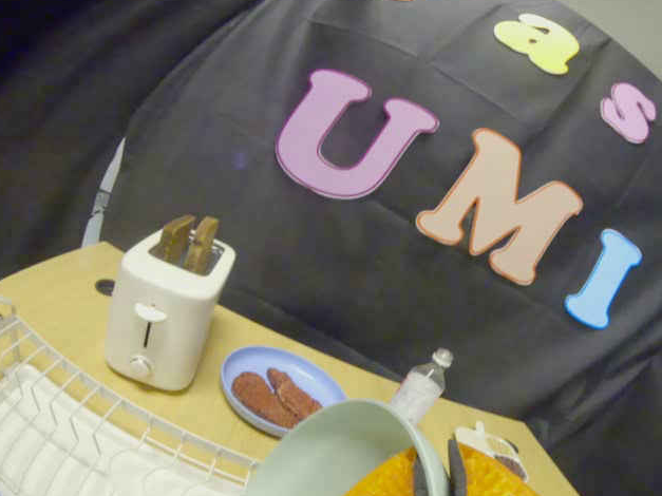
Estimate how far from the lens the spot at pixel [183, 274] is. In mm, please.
405 millimetres.
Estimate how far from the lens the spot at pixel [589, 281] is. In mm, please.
766 millimetres.
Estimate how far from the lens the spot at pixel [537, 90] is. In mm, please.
738 millimetres.
